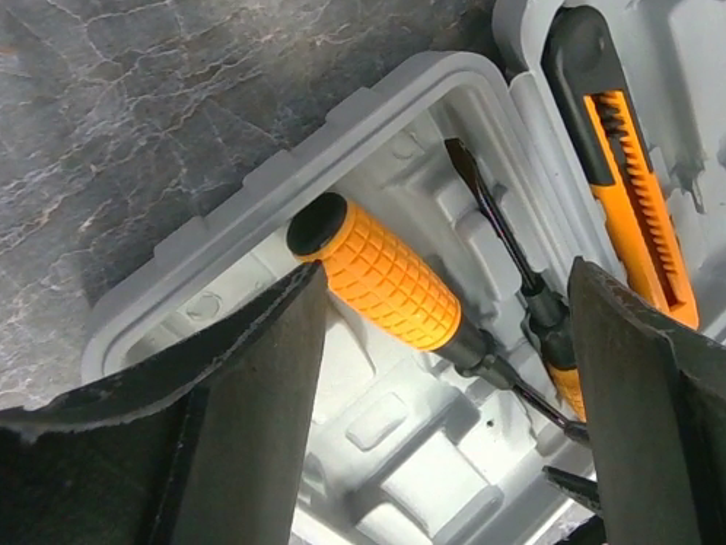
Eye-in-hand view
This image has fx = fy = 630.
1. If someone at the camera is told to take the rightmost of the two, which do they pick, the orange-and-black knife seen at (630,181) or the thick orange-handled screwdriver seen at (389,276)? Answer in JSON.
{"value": "the orange-and-black knife"}
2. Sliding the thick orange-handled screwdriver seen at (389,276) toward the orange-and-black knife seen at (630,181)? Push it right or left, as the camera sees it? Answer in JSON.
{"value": "right"}
